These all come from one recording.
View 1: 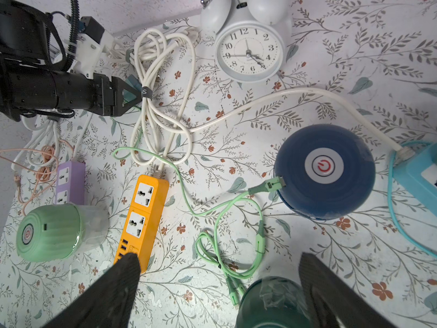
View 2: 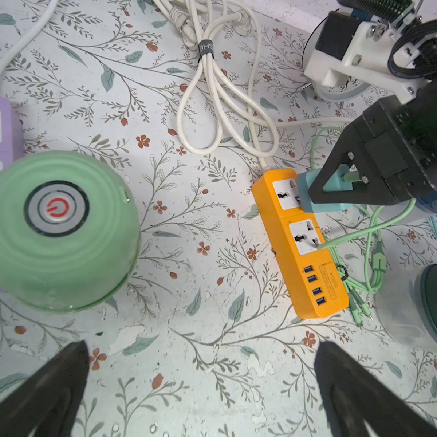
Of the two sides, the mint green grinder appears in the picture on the left.
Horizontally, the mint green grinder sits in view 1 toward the left.
